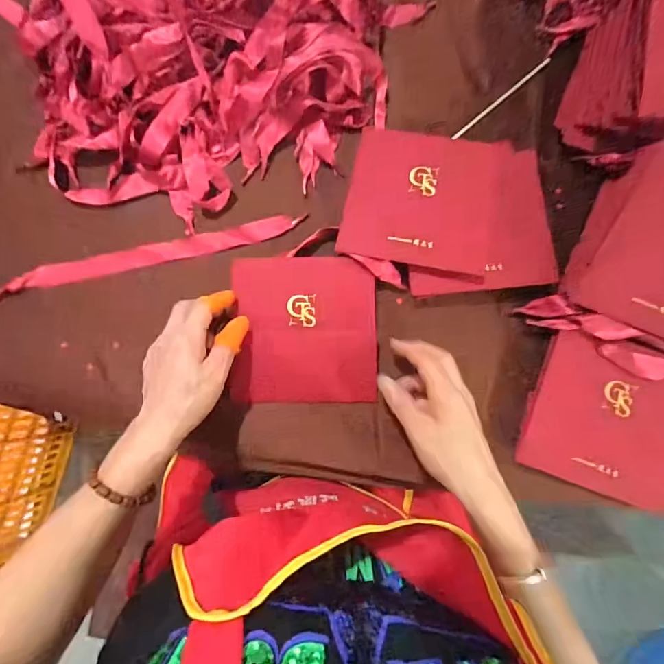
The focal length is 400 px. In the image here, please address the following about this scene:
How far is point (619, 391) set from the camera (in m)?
0.376

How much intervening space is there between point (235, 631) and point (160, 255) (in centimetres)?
35.0

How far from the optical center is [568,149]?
16.68 inches

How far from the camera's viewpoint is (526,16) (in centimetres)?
44.2

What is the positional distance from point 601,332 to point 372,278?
213mm

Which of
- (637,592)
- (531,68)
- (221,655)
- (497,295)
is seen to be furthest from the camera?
(637,592)

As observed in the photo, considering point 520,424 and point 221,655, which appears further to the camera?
point 520,424

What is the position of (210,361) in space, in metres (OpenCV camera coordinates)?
(-0.099, 0.024, 0.329)

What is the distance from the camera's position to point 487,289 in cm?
38.1

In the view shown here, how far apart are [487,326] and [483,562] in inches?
8.67

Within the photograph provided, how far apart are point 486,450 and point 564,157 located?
325 mm

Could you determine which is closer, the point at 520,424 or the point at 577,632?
the point at 577,632

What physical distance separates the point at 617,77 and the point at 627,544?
2.933 ft

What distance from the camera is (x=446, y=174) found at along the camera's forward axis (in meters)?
0.396

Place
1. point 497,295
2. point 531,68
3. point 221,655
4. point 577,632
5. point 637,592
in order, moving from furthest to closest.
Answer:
point 637,592, point 531,68, point 497,295, point 577,632, point 221,655

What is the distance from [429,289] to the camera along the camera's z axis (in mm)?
392

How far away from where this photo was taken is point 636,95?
36.1cm

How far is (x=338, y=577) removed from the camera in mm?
295

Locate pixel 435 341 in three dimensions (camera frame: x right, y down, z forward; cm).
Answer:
(10.3, 0.9, 40.1)

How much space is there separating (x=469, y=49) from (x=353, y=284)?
0.997 feet

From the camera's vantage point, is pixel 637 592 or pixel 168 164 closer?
pixel 168 164

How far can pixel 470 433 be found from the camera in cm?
31.6

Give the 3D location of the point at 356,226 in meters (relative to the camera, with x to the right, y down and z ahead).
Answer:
(0.024, -0.102, 0.389)
